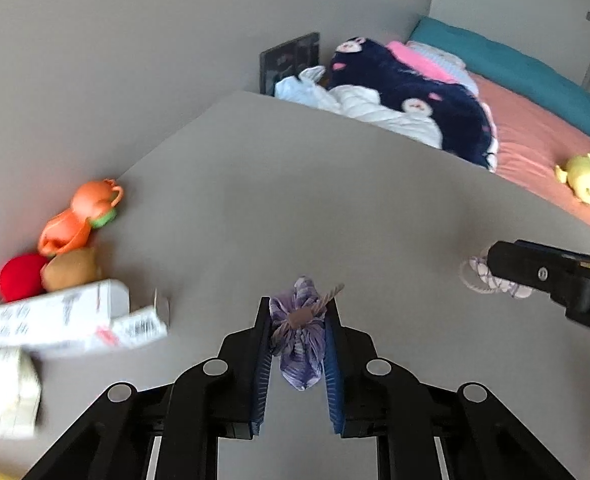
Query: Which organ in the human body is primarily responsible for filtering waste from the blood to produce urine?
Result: The kidney is the organ primarily responsible for filtering waste from the blood to produce urine.
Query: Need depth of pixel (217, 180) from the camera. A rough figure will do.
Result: I'd say 24 centimetres.
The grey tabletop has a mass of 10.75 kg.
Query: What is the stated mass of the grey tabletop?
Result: The stated mass of the grey tabletop is 10.75 kg.
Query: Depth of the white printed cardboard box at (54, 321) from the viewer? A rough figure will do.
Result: Maybe 13 centimetres.
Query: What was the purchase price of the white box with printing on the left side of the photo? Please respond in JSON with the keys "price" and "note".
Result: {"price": null, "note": "The purchase price cannot be determined from the photo."}
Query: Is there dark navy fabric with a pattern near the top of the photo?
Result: Yes, there is patterned dark navy fabric near the top of the photo.
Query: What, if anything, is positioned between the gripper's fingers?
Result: A small purple patterned item
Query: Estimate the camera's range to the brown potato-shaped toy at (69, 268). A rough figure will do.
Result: About 15 centimetres.
